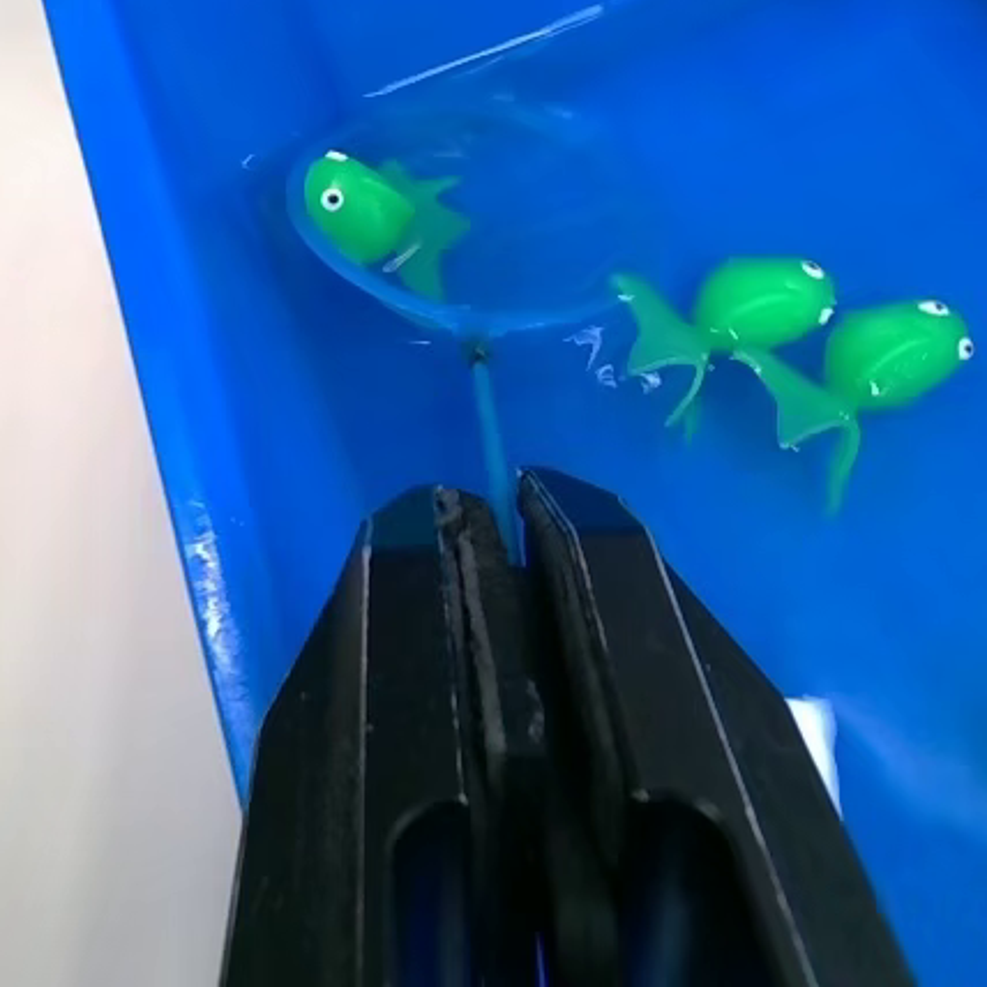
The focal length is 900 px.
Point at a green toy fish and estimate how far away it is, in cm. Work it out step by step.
Position in the image: (759, 305)
Opposite edges: (633, 351), (824, 324)
Apparent size = √((824 - 633)² + (351 - 324)²) = 193 px
Actual size ≈ 3.4 cm
Depth = focal length × actual size / apparent size = 900 × 3.4 / 193 = 15.9 cm
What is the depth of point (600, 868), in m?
0.060
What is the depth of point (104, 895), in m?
0.157
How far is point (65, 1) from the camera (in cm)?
15.0
